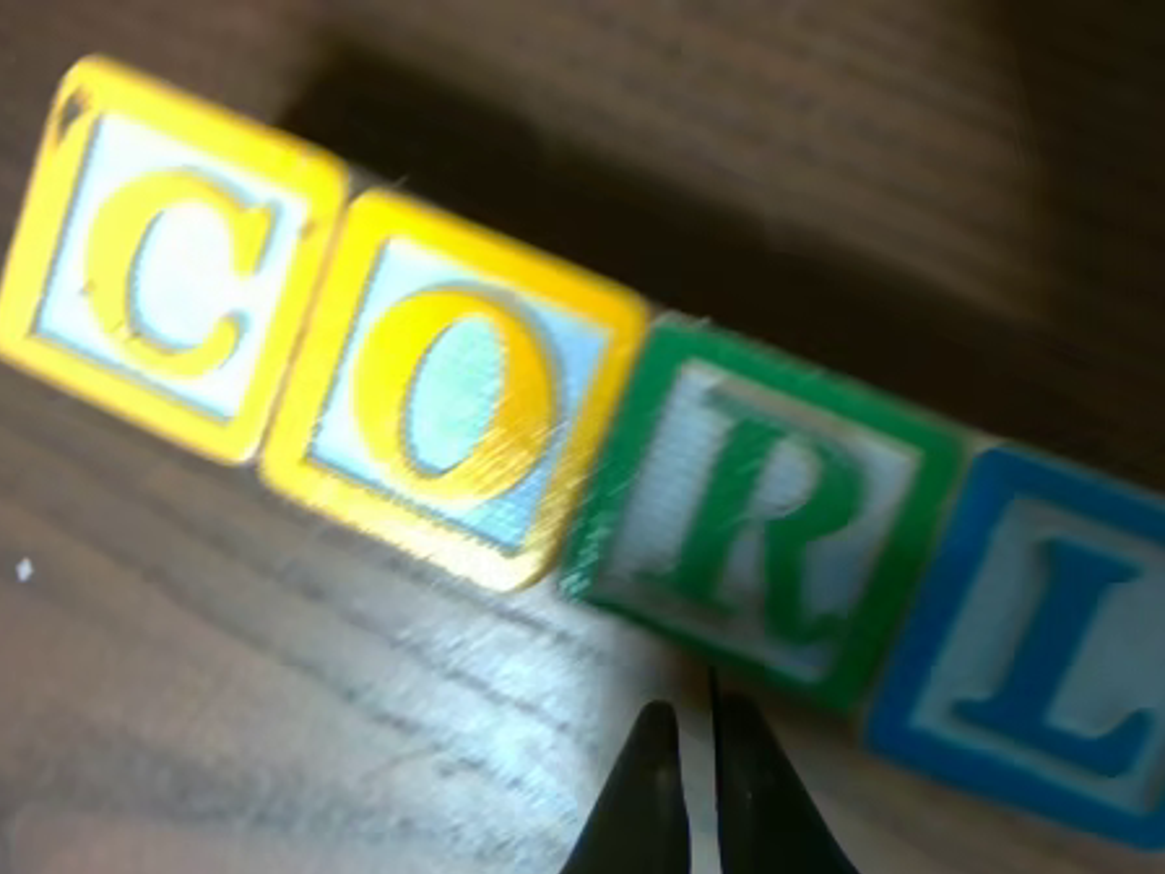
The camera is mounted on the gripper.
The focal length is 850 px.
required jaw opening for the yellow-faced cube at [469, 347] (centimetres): 2.9
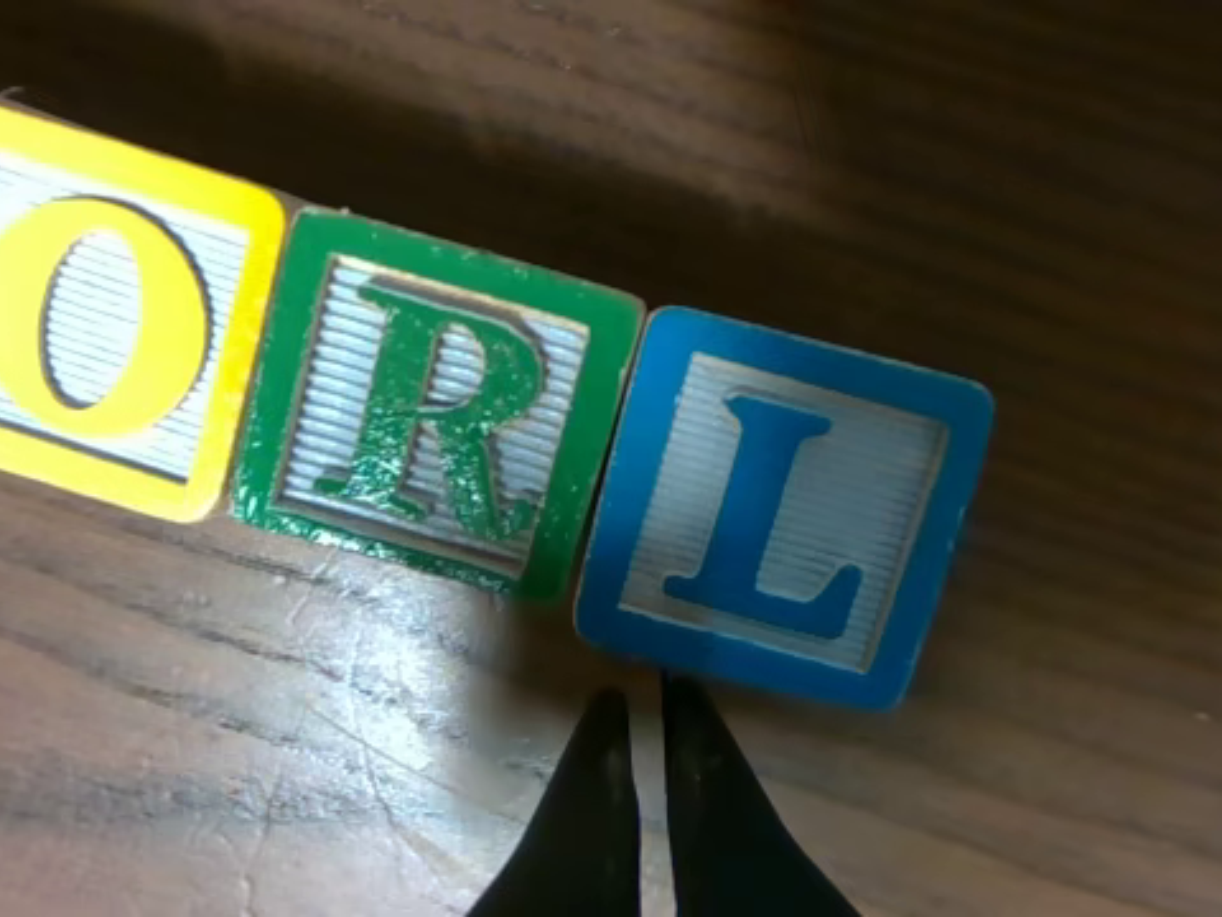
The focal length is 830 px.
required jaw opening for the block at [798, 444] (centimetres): 3.0
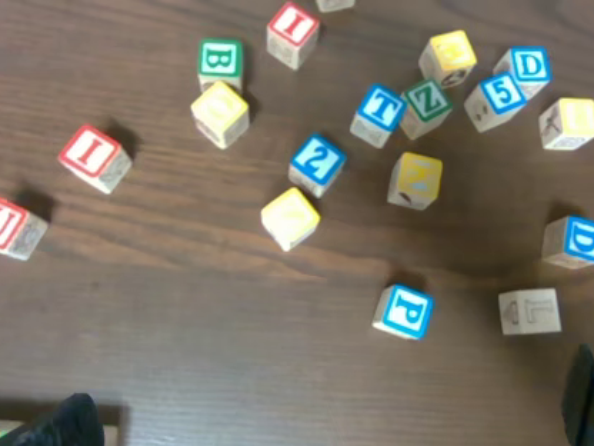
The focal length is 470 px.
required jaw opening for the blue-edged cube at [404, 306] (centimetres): 3.6
